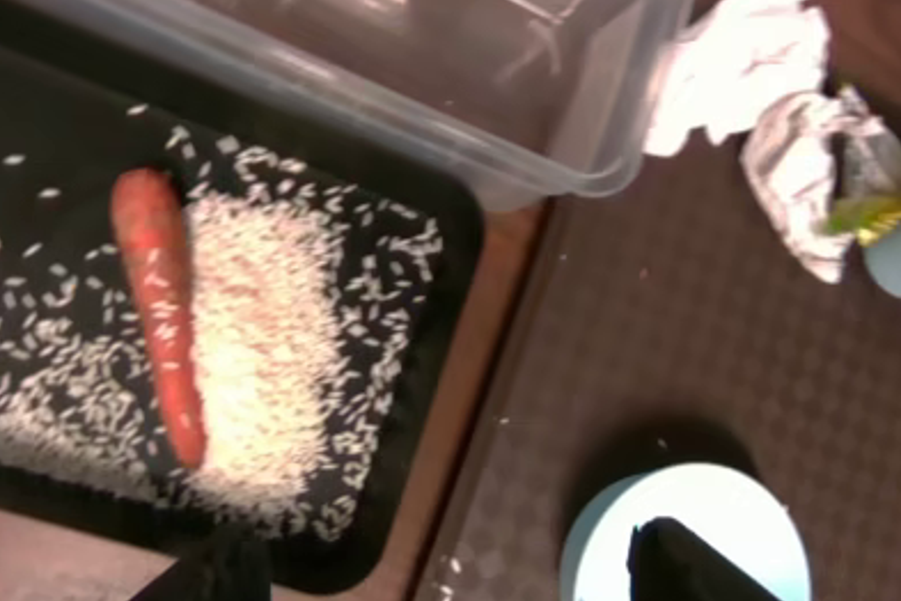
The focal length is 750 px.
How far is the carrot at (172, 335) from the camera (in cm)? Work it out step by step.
Actual span ≈ 12.7 cm
Edges: (136, 170), (201, 463)
Span in pixels = sqrt((201 - 136)^2 + (463 - 170)^2) = 300 px
Depth = focal length * actual span / span in pixels = 750 * 12.7 / 300 = 31.8 cm
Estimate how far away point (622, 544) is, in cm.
36.2
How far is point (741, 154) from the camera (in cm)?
41.4
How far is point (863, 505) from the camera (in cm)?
41.2
